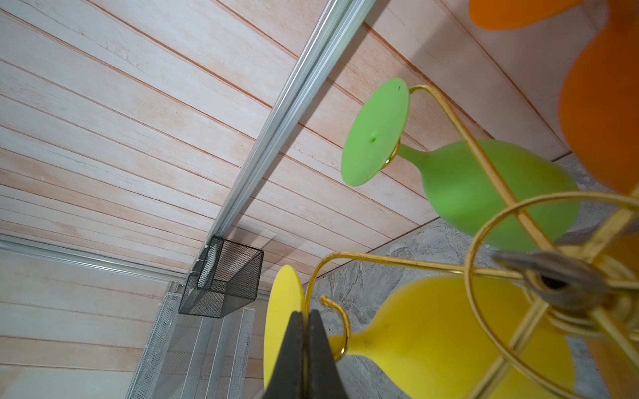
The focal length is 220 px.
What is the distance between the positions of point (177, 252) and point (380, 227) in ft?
2.042

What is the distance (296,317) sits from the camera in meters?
0.087

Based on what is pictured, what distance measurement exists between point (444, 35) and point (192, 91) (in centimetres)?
31.2

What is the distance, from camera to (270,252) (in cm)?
68.4

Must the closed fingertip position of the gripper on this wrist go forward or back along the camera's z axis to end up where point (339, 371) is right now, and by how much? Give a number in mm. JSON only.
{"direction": "back", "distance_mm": 31}

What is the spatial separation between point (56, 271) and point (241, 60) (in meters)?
0.892

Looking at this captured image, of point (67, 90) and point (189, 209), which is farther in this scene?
point (189, 209)

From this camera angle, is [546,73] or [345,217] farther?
[345,217]

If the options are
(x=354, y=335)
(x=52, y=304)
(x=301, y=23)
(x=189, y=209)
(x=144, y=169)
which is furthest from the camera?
(x=52, y=304)

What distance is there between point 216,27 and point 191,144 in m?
0.190

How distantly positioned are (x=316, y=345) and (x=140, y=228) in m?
0.709

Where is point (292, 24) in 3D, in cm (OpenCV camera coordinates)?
(-1.3, -17.4, 24.1)

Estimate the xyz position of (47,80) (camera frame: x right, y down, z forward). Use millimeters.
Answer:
(-361, -152, 312)

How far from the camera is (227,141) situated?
1.222 ft

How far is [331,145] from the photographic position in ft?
1.183

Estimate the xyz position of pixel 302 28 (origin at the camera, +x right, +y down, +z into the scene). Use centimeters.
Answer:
(-0.1, -17.1, 24.3)

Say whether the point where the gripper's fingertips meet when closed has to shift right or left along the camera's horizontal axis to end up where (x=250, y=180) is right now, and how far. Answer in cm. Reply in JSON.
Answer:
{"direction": "left", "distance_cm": 8.8}

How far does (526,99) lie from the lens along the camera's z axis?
10.99 inches

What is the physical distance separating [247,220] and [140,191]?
238 mm

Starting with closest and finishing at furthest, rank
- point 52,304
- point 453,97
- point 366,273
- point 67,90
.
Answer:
1. point 453,97
2. point 67,90
3. point 366,273
4. point 52,304

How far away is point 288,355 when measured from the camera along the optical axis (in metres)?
0.069

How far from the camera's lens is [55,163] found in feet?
1.443

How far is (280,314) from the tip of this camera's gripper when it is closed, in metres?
0.029

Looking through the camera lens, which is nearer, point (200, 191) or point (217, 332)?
point (200, 191)

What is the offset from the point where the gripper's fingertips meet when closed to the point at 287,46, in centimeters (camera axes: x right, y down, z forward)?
(-1.8, -21.3, 16.2)

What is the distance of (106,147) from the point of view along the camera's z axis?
1.315 feet

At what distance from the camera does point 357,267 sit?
0.610 meters
